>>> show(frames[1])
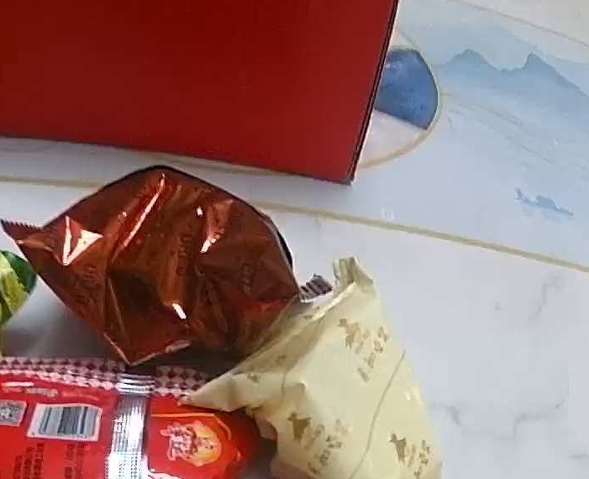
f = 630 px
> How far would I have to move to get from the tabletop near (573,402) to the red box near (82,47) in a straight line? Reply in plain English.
Taking depth into account, the tabletop near (573,402) and the red box near (82,47) are 244 mm apart.
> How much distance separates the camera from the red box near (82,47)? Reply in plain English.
From the viewpoint of this photo, the red box near (82,47) is 238 mm away.
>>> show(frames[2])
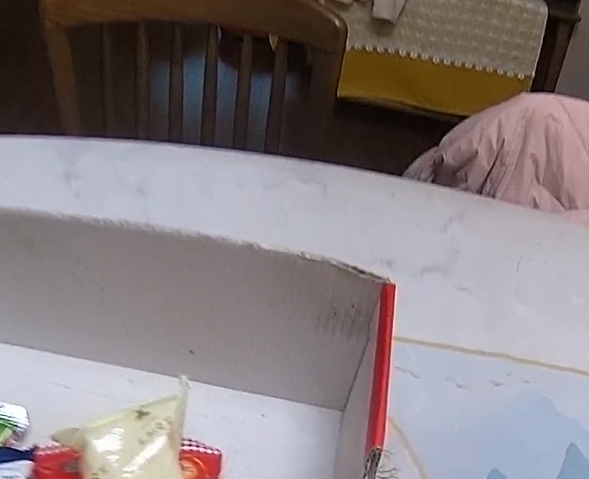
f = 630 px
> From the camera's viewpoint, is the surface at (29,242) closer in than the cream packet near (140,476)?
No.
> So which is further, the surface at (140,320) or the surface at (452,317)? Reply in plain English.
Depth comparison of the surface at (140,320) and the surface at (452,317): the farther is the surface at (452,317).
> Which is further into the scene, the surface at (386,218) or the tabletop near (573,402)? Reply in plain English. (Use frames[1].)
Comparing how far the surface at (386,218) and the tabletop near (573,402) are from the camera, the farther is the surface at (386,218).
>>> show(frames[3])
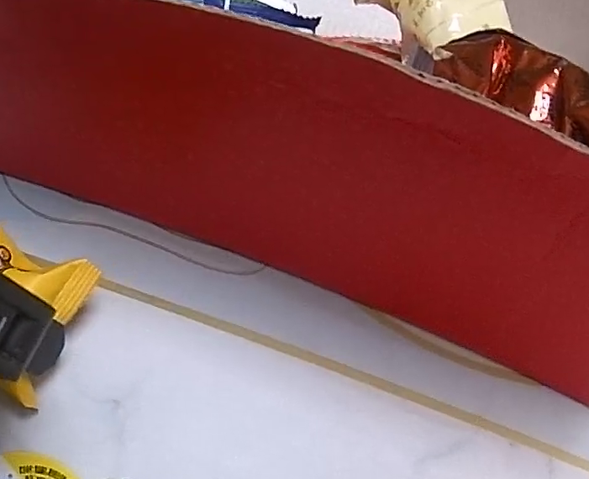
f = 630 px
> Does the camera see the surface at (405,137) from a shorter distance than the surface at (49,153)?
Yes.
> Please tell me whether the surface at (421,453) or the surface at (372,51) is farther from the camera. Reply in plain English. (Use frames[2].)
In terms of distance to the camera, between the surface at (421,453) and the surface at (372,51) the larger belongs to the surface at (372,51).
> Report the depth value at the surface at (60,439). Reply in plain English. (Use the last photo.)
The surface at (60,439) has a depth from the camera of 181 mm.
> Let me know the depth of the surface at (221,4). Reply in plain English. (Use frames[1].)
The surface at (221,4) is at a depth of 223 mm.
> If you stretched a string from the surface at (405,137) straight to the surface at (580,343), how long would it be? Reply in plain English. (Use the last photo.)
Taking depth into account, the surface at (405,137) and the surface at (580,343) are 91 mm apart.
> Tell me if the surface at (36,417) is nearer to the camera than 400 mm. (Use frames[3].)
Yes.
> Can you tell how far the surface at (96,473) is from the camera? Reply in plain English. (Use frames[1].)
The camera is separated from the surface at (96,473) by 146 mm.
